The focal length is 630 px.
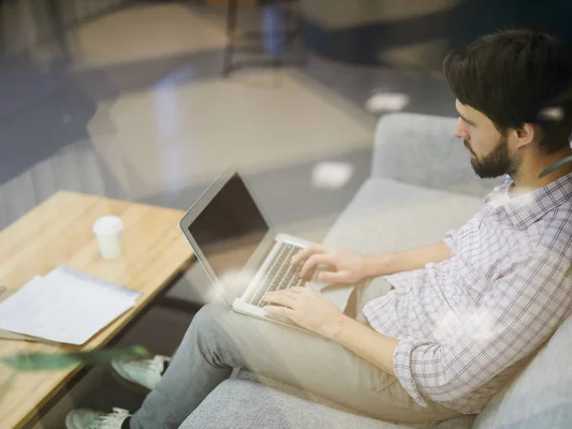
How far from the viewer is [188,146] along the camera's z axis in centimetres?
320

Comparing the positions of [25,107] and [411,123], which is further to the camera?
[25,107]

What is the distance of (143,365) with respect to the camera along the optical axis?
1705 millimetres

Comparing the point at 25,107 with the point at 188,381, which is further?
the point at 25,107

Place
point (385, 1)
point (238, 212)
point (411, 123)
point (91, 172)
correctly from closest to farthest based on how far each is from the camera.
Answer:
1. point (238, 212)
2. point (411, 123)
3. point (91, 172)
4. point (385, 1)

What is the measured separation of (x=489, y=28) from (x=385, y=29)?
62cm

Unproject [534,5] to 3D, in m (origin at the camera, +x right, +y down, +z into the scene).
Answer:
(1.47, -1.23, 3.72)

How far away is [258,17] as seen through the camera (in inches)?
188

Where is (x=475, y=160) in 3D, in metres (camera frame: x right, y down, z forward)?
(0.39, -0.11, 1.28)

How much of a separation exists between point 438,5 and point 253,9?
166 cm

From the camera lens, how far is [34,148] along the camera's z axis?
2.70 meters

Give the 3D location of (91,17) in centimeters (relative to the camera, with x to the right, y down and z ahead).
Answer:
(-144, -146, 467)

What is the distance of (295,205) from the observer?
2.73 meters

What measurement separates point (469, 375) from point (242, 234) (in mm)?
716

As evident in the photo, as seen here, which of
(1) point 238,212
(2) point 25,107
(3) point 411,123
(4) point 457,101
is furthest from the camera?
(2) point 25,107

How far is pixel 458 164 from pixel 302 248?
683 mm

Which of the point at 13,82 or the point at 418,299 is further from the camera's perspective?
the point at 13,82

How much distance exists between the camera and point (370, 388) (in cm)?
129

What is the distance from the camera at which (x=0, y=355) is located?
1388 mm

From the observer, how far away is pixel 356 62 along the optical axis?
4072 millimetres

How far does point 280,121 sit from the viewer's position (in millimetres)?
3428

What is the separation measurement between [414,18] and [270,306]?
9.81 ft

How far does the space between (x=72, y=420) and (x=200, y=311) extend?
1.53 ft
